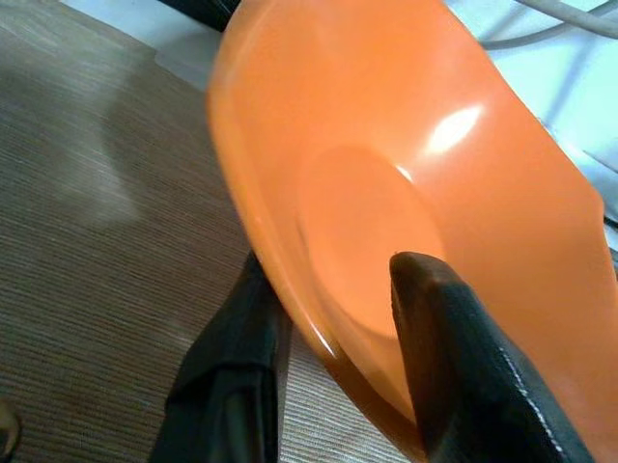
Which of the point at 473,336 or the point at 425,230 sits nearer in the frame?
the point at 473,336

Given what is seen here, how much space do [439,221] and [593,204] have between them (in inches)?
3.13

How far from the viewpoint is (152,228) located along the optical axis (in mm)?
140

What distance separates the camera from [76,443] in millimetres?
94

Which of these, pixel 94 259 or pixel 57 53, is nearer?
pixel 94 259

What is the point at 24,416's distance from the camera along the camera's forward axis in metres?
0.093

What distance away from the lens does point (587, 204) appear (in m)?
0.201

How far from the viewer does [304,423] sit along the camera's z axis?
123 millimetres

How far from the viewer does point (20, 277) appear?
0.361 ft

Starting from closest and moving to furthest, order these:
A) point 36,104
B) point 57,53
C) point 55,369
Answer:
1. point 55,369
2. point 36,104
3. point 57,53

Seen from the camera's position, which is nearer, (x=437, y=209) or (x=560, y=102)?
(x=437, y=209)

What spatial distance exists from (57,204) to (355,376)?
115 mm

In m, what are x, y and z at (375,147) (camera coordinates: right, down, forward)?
(0.033, -0.044, 0.199)

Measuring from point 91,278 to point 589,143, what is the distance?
428mm

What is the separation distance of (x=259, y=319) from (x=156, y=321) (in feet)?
0.234

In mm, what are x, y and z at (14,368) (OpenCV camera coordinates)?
(-75, 35, 97)

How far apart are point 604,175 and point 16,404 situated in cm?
46.9

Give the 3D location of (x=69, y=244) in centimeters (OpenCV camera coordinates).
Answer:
(-7.7, 0.4, 12.2)

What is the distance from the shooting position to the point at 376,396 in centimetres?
7.2

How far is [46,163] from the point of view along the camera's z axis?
136 mm

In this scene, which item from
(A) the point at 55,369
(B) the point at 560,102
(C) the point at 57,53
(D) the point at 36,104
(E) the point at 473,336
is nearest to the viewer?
(E) the point at 473,336

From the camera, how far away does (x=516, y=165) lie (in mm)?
211

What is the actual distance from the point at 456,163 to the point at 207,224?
0.140 m
